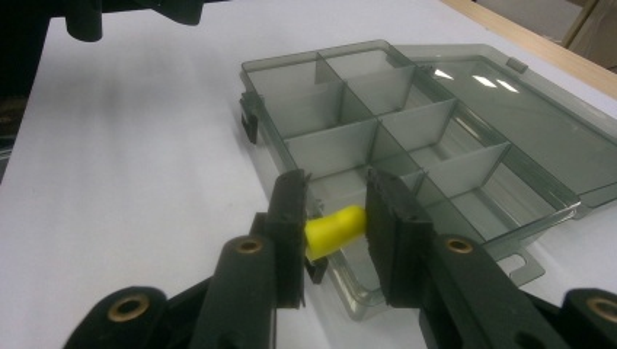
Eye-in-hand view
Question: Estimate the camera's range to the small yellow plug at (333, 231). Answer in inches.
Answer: 3.5

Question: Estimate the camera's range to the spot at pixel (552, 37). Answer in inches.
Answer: 75.4

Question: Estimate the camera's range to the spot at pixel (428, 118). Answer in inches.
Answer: 8.7

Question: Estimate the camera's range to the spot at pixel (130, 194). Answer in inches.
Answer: 8.4

